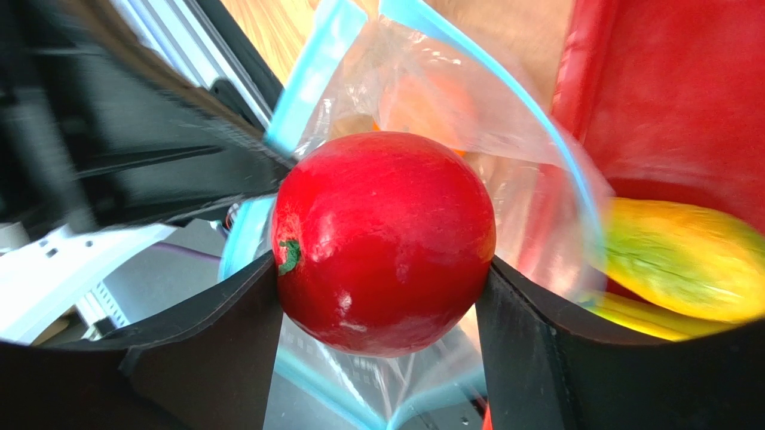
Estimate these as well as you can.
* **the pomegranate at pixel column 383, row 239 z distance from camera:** 10.8 cm
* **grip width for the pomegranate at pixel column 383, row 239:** 7.2 cm
